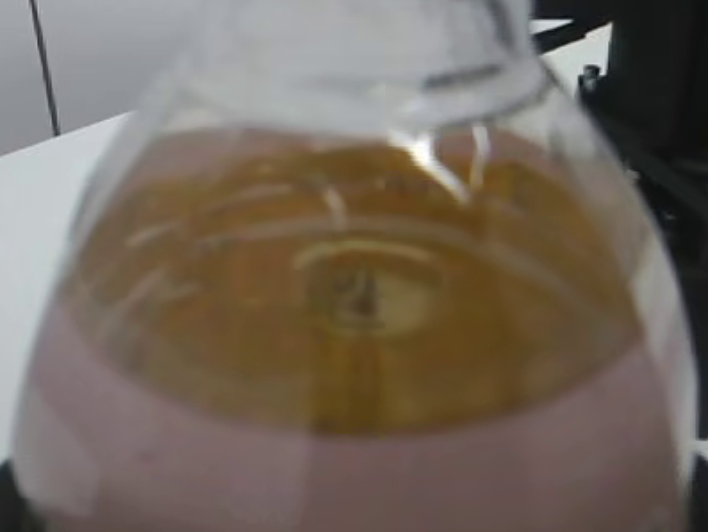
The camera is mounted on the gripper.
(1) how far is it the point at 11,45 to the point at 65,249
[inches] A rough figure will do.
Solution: about 8in
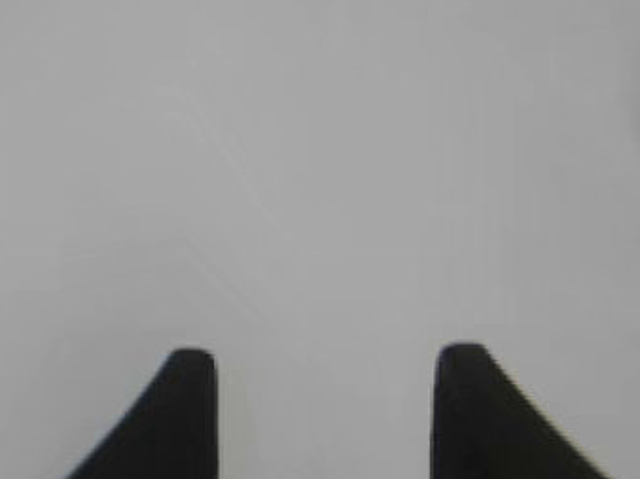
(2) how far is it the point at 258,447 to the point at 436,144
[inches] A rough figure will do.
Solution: about 8in
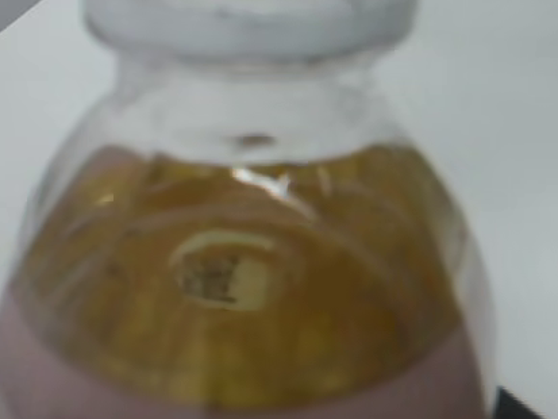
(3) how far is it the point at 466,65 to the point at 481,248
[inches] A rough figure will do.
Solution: about 4in
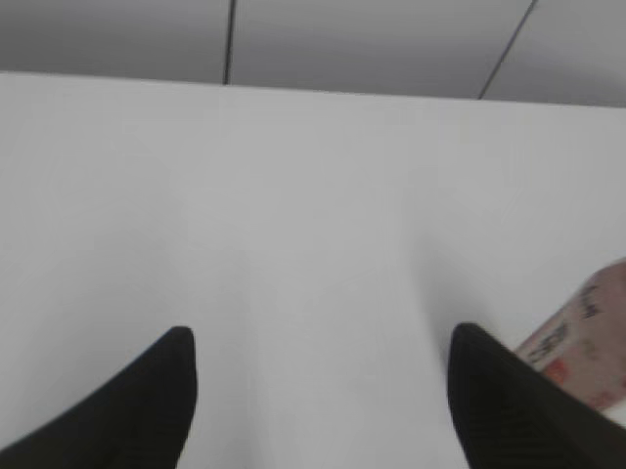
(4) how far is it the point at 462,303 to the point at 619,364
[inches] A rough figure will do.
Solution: about 7in
